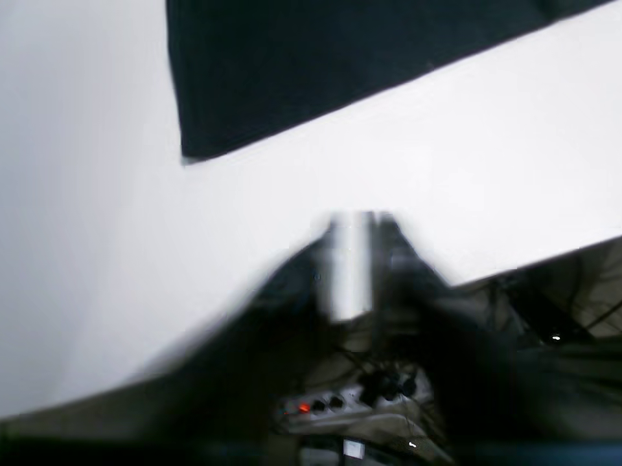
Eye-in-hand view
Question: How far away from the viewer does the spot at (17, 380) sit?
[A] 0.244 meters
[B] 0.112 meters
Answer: A

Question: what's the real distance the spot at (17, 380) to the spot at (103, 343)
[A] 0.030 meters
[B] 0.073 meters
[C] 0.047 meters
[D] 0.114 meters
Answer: B

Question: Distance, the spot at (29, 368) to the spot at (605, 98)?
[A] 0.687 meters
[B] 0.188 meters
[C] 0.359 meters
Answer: C

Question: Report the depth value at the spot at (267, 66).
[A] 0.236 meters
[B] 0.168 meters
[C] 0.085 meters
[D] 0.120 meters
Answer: A

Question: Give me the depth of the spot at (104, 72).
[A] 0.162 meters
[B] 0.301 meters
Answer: B

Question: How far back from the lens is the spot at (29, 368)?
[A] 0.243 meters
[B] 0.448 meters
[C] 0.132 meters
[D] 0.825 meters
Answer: A

